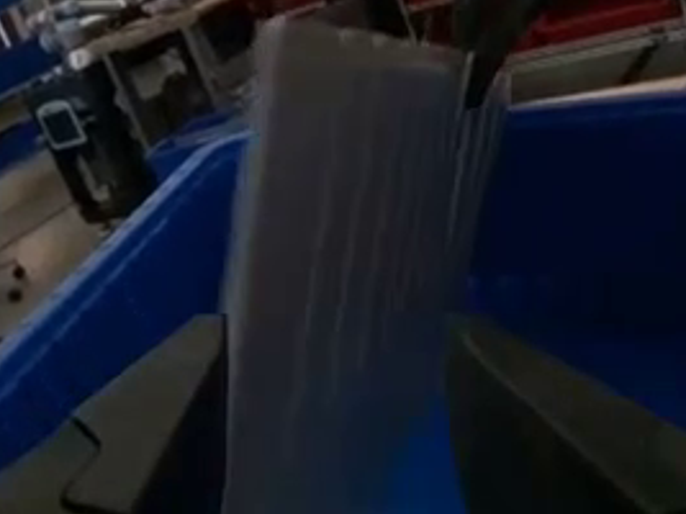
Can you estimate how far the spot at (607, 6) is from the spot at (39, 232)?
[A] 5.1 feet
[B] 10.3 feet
B
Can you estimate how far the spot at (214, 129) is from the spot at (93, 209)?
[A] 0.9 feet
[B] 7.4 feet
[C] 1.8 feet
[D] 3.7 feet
D
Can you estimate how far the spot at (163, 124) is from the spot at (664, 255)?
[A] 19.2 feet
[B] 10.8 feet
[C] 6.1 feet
B
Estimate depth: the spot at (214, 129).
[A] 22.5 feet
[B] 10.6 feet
B
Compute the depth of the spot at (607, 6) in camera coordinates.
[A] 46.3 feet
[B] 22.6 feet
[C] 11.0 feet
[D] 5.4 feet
C
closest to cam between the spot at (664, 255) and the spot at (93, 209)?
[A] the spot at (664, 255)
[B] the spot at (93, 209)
A
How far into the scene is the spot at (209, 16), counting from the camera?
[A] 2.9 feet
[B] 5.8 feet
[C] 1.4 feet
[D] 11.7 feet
D
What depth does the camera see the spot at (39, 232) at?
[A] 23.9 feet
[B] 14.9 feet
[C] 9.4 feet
B
